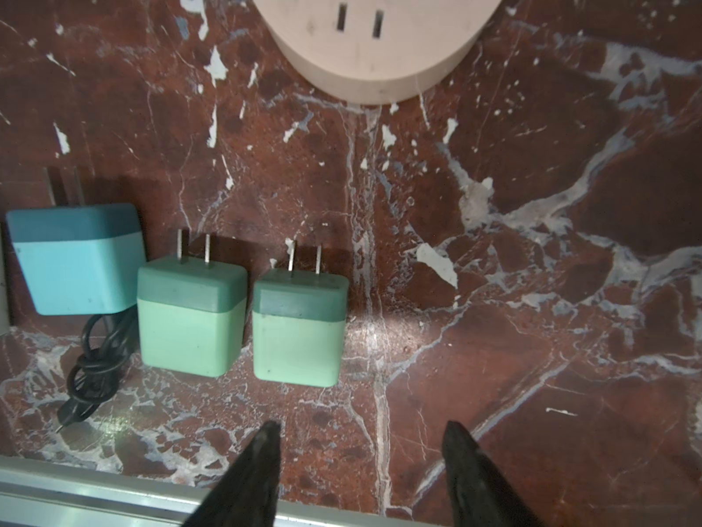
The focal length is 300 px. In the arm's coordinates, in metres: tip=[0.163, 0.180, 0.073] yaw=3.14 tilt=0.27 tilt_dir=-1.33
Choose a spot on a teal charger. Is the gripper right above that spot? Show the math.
Teal charger: pixel (75, 260)
Where the gripper would land: (363, 340)
Offset right in the image ≈ -0.121 m
Offset up in the image ≈ 0.046 m
Image right, in the arm's axes = (cos(yaw), sin(yaw)) = (cos(3.14), sin(3.14)) = (-1.000, 0.002)
Image up, in the arm's axes = (-sin(yaw), cos(yaw)) = (-0.002, -1.000)
Move = offset right × image right + offset up × image up = -0.121 × (-1.000, 0.002) + 0.046 × (-0.002, -1.000) = (0.121, -0.046) m
Target = tip + move = (0.163, 0.180) + (0.121, -0.046) = (0.284, 0.134) m
Distance to move = √(0.121² + (-0.046)²) = 0.129 m
Lined up (within 0.02 m)? 0.129 ≥ 0.02, so no
